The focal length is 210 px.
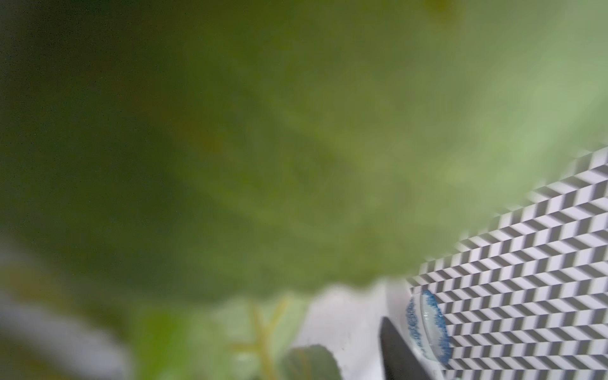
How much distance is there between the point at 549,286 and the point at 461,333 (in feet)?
0.685

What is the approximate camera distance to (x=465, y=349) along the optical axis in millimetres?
522

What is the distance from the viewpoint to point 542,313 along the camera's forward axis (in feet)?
1.445

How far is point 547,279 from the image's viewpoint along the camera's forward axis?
437mm

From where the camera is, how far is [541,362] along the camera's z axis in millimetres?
433

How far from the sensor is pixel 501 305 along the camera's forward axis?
481 millimetres

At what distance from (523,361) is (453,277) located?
18.6 centimetres

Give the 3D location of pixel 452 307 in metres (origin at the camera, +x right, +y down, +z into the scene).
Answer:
(0.364, 0.274, 0.539)

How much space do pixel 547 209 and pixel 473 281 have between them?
0.209 meters

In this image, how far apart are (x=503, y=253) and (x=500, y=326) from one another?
0.507ft

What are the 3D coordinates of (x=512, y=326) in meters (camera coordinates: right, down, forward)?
(0.450, 0.277, 0.468)

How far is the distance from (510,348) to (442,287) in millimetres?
160

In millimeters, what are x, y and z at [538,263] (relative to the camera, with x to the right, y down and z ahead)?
(482, 140, 445)

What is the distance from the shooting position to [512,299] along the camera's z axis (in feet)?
1.541

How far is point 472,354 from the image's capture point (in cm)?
51.3

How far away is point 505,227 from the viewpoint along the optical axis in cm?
48.0

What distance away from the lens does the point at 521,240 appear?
46.2 centimetres
